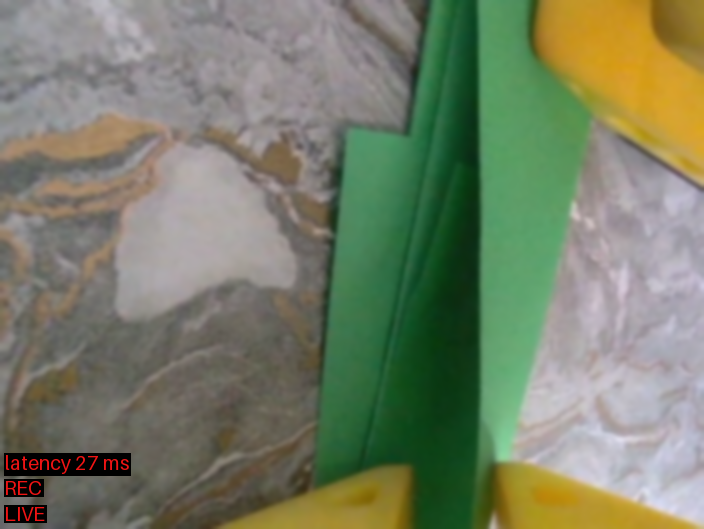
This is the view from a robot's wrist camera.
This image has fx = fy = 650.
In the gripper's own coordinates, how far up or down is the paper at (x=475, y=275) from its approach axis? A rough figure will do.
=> up 1 inch
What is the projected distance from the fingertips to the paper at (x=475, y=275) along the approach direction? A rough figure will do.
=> 1 inch
